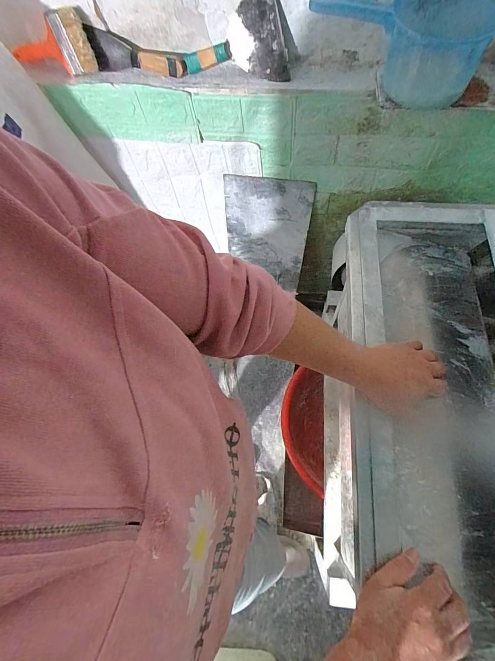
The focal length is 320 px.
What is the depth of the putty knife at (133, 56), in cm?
57.7
